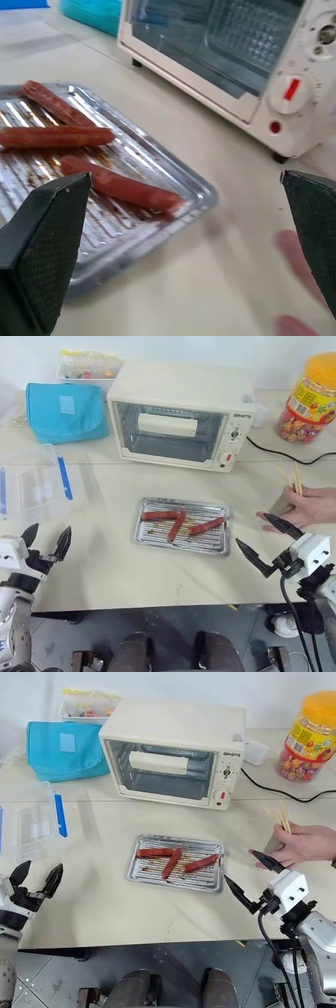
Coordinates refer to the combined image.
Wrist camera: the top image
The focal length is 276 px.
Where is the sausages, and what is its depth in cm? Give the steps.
Position in the image: (120, 185)
Edge pixels: (61, 165), (178, 208)
Size in pixels = sqrt((178 - 61)^2 + (208 - 165)^2) = 125 px
Physical size: about 9.2 cm
Distance from the camera = focal length * physical size / size in pixels = 276 * 9.2 / 125 = 20.3 cm
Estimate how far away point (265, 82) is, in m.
0.309
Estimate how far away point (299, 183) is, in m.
0.090
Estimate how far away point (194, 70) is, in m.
0.366
